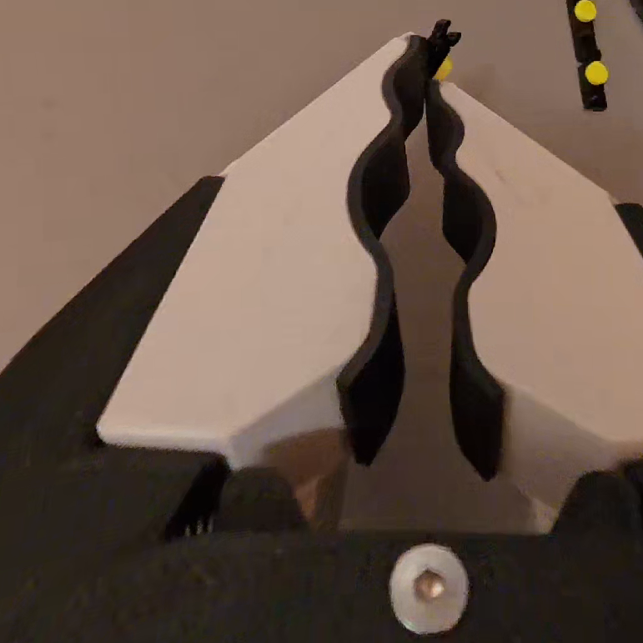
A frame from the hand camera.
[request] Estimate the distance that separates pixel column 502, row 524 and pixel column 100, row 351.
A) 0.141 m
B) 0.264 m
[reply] A) 0.141 m
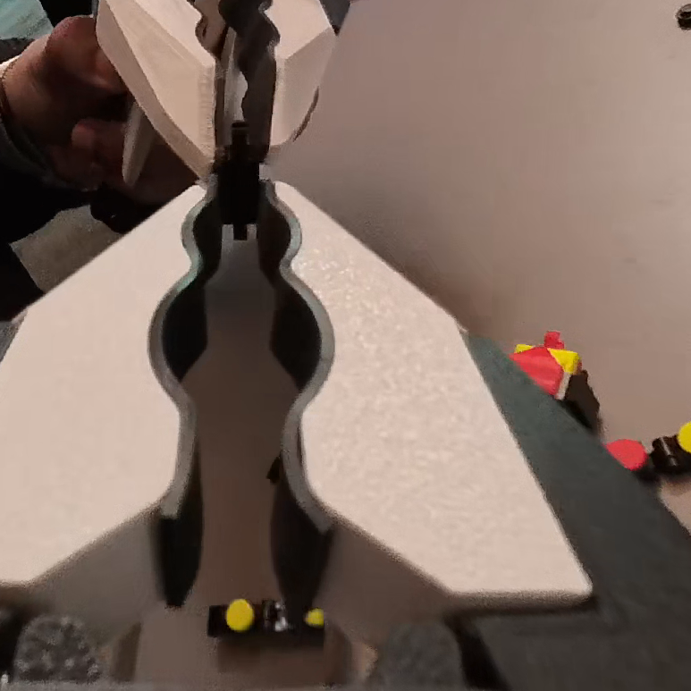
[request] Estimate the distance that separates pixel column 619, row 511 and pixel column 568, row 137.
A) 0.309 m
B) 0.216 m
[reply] B) 0.216 m
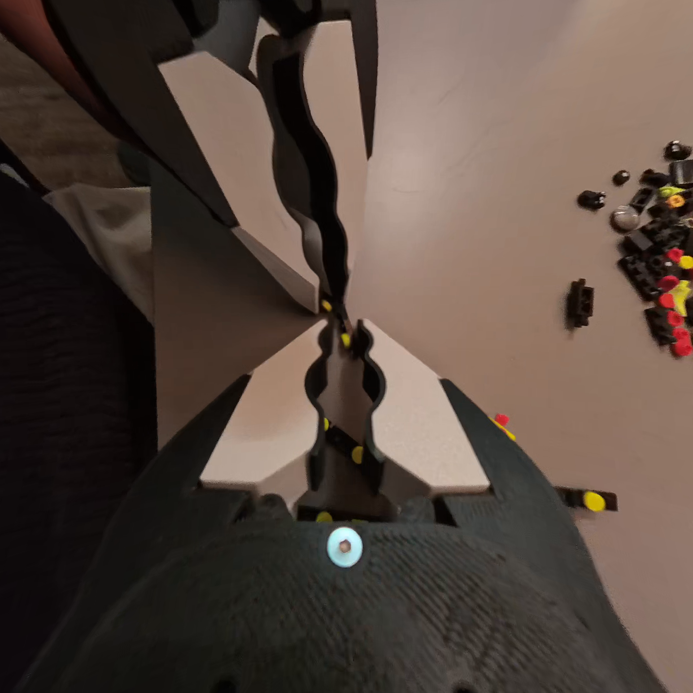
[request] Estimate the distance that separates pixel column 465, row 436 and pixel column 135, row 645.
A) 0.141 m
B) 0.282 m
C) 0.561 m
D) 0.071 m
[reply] D) 0.071 m
